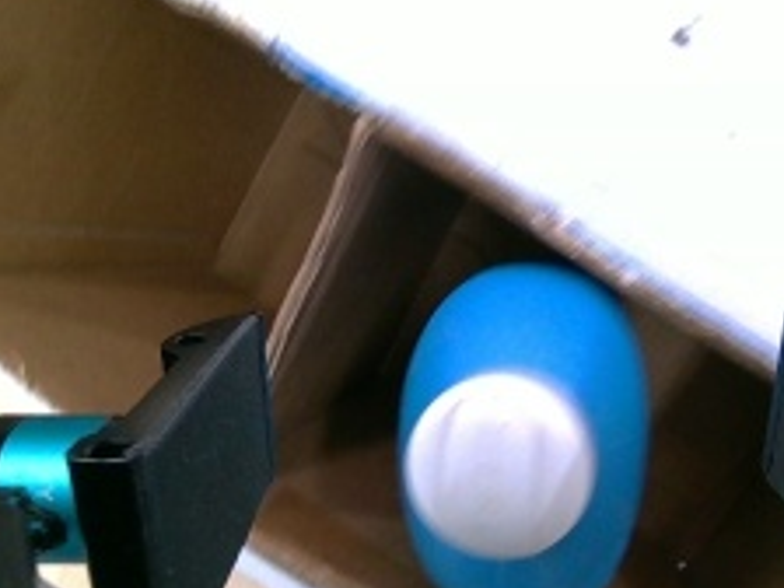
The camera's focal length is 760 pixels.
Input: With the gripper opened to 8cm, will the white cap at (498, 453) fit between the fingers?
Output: yep
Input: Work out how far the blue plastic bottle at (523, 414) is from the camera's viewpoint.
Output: ~12.7cm
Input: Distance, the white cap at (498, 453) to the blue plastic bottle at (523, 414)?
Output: ~0.8cm
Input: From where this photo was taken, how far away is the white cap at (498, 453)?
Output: ~12.8cm
